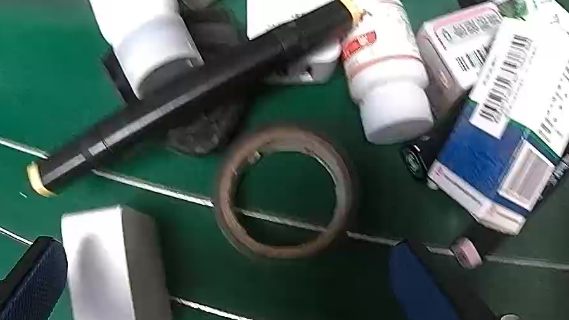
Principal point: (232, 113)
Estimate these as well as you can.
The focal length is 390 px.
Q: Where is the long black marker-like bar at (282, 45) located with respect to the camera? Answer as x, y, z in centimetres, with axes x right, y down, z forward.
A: (2.0, -2.9, 13.8)
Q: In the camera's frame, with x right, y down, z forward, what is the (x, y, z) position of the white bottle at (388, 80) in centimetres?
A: (6.0, -1.7, 13.8)
